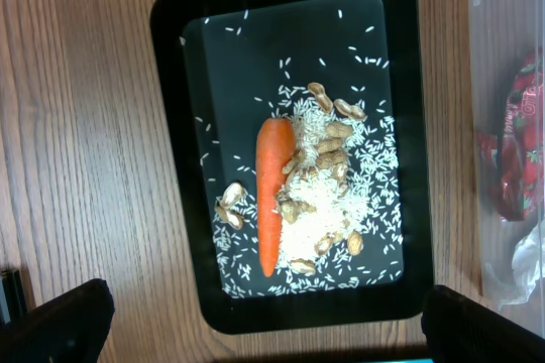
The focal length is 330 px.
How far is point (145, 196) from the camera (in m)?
0.296
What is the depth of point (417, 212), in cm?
28.3
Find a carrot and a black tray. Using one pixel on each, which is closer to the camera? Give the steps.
Carrot: at (275, 140), depth ~ 25.4 cm
Black tray: at (383, 301), depth ~ 29.5 cm
Compare the depths: 25.4 < 29.5
Closer: carrot
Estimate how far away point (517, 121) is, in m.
0.238
